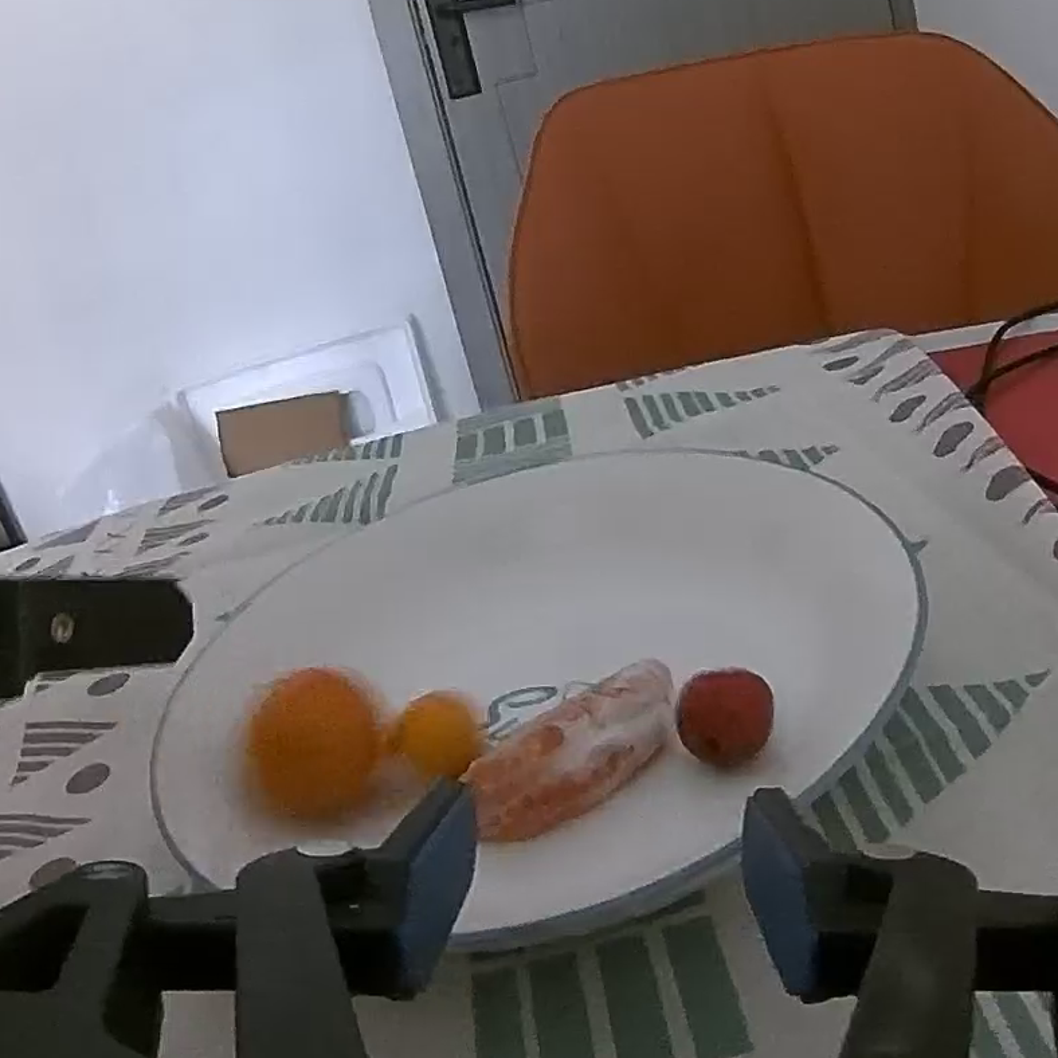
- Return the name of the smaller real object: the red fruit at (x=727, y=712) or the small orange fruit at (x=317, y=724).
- The red fruit
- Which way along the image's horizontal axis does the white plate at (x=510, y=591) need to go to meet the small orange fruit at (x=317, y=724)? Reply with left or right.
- Left
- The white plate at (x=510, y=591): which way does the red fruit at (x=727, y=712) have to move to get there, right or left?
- Left
